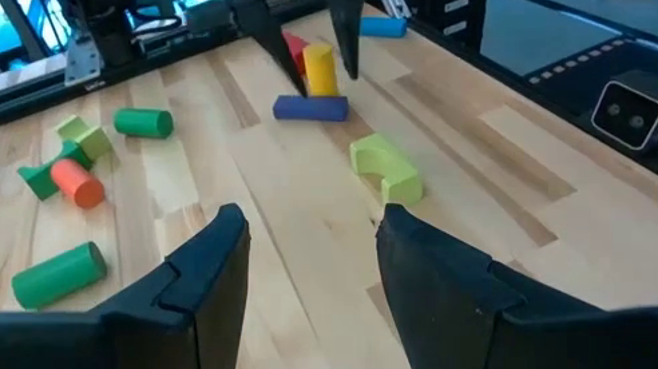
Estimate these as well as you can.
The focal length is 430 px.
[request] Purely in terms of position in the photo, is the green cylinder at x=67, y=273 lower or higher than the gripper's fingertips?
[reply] The green cylinder at x=67, y=273 is lower in the photo.
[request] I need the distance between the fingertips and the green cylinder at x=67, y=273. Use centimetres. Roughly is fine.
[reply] About 28 cm from the green cylinder at x=67, y=273.
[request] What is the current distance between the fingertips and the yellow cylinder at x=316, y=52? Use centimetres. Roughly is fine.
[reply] 36 cm in a straight line.
